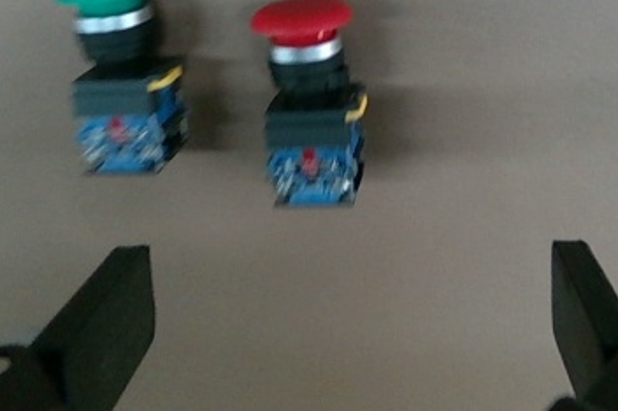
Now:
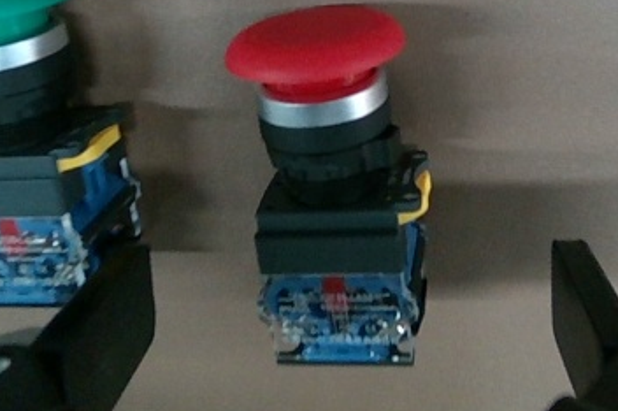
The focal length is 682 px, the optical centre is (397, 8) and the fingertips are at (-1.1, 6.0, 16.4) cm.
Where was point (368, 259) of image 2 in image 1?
[329, 138]
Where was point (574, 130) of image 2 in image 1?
[454, 75]
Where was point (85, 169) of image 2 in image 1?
[161, 91]
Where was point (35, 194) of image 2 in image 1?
[134, 103]
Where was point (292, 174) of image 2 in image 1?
[286, 93]
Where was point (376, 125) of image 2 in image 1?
[335, 63]
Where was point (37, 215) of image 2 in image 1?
[136, 114]
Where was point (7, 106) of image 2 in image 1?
[118, 51]
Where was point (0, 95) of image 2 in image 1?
[115, 44]
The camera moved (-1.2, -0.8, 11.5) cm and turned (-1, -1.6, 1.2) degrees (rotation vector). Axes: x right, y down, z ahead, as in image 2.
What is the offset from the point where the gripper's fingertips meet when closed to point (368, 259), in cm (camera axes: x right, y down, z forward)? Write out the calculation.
In image 1: (329, 138)
Lens distortion: small
Without the rotation = (329, 138) rotated by (1, 1.6, -1.2) degrees = (351, 127)
Parallax in y = 127 - 259 = -132 px
Pixels from centre = 127 - 8 = 119 px
Depth = (focal length × move down - pixels from centre × move ahead) / parallax = (682 × (-0.8) - 119 × 11.5) / (-132) = (-545.6 - 1368.5) / (-132) = -1914.1 / (-132) = 14.5 cm
Right of the camera = (x - centre x) × depth / focal length = (368 - 397) × 14.5 / 682 = -0.6 cm
Down from the camera = (y - centre y) × depth / focal length = (259 - 8) × 14.5 / 682 = 5.3 cm
From the fingertips = (right, down, depth) - fingertips = (-0.6, 5.3, 14.5) - (-1.1, 6.0, 16.4) = (0.5, -0.7, -1.9) cm
Between the fingers? yes
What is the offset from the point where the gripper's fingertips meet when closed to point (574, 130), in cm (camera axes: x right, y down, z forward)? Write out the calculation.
In image 1: (454, 75)
Lens distortion: small
Without the rotation = (454, 75) rotated by (1, 1.6, -1.2) degrees = (474, 62)
Parallax in x = 474 - 574 = -100 px
Pixels from centre = 474 - 397 = 77 px
Depth = (focal length × move right - pixels from centre × move ahead) / parallax = (682 × (-1.2) - 77 × 11.5) / (-100) = (-818.4 - 885.5) / (-100) = -1703.9 / (-100) = 17.0 cm
Right of the camera = (x - centre x) × depth / focal length = (574 - 397) × 17.0 / 682 = 4.4 cm
Down from the camera = (y - centre y) × depth / focal length = (130 - 8) × 17.0 / 682 = 3.0 cm
From the fingertips = (right, down, depth) - fingertips = (4.4, 3.0, 17.0) - (-1.1, 6.0, 16.4) = (5.5, -3.0, 0.6) cm
Between the fingers? no
